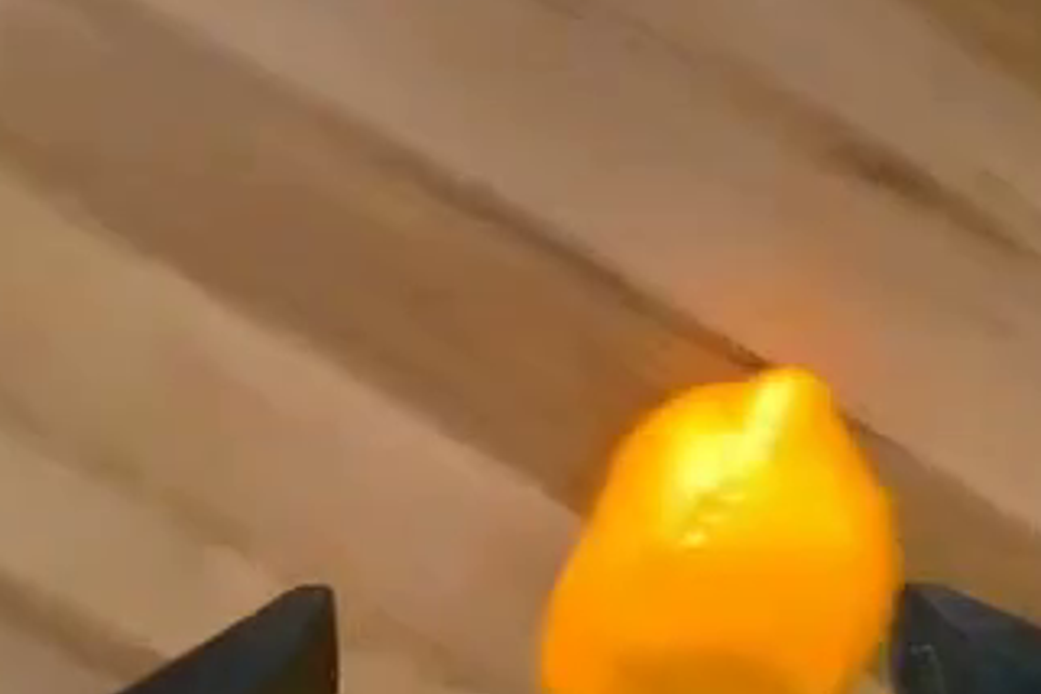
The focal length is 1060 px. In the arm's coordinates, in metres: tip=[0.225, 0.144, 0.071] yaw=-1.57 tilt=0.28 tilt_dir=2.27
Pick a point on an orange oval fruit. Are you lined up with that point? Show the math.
Orange oval fruit: pixel (728, 578)
Where the gripper would land: (701, 325)
Gap right in the image ≈ 0.009 m
Gap up in the image ≈ -0.018 m
Image right, in the arm's axes = (cos(yaw), sin(yaw)) = (cos(-1.57), sin(-1.57)) = (0.001, -1.000)
Image up, in the arm's axes = (-sin(yaw), cos(yaw)) = (1.000, 0.001)
Move = gap right * image right + gap up * image up = 0.009 * (0.001, -1.000) + (-0.018) * (1.000, 0.001) = (-0.018, -0.009) m
New position = tip + move = (0.225, 0.144) + (-0.018, -0.009) = (0.207, 0.135) m
Length of the move = sqrt((-0.018)^2 + (-0.009)^2) = 0.02012 m
Lined up (within 0.02 m)? 0.02012 >= 0.02, so no
